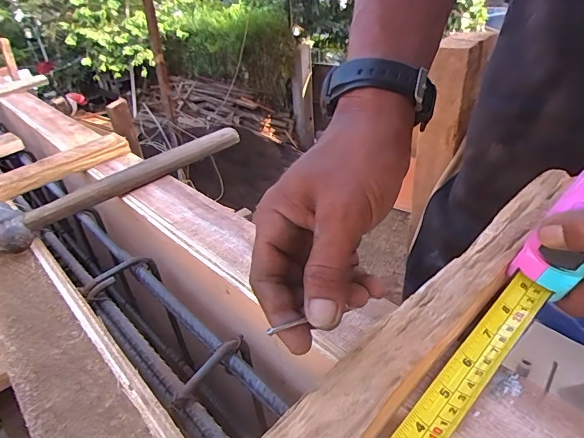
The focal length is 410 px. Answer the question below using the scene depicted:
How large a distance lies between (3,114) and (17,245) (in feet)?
2.57

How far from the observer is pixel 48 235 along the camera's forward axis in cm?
46.8

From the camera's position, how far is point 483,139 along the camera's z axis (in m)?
0.42

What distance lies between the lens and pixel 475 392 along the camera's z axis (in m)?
0.24

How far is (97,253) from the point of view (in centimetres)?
68.3

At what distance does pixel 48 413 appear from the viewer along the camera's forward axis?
0.24 metres

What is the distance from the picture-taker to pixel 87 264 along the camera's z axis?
0.71m

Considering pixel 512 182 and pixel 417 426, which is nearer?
pixel 417 426

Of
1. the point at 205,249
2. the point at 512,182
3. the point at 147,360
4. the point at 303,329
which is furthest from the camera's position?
the point at 512,182

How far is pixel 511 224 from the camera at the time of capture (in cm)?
33.1

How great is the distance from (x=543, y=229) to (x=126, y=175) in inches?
15.89

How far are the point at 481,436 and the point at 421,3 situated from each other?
0.24 metres

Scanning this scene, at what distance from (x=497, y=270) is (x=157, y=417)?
0.24 meters

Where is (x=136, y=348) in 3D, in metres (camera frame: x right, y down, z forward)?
(-0.133, 0.110, 0.341)

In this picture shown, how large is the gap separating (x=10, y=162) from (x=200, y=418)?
0.64 m

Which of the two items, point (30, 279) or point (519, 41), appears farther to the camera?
point (519, 41)

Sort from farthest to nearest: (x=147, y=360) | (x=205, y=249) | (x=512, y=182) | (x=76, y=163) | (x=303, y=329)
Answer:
1. (x=76, y=163)
2. (x=512, y=182)
3. (x=205, y=249)
4. (x=147, y=360)
5. (x=303, y=329)

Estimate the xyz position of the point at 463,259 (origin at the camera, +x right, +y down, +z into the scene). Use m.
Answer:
(0.120, 0.029, 0.302)

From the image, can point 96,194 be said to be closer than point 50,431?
No

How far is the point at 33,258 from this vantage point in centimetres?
37.8

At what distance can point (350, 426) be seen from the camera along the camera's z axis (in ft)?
0.68

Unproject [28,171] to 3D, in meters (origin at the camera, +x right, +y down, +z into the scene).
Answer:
(-0.331, -0.059, 0.489)
